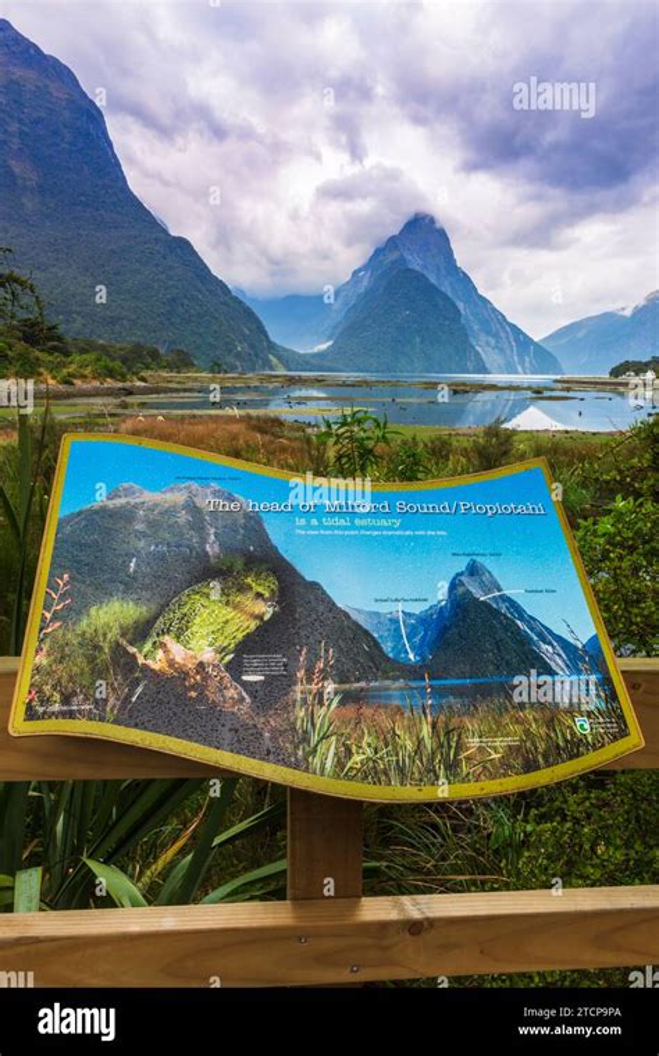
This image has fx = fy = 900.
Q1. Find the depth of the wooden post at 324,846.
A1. 1.35 meters

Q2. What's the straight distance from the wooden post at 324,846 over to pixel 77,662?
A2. 0.46 meters

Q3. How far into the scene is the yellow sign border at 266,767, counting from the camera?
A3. 1.26 meters

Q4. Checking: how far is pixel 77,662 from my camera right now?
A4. 1.30 meters

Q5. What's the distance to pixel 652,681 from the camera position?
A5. 1.40 meters

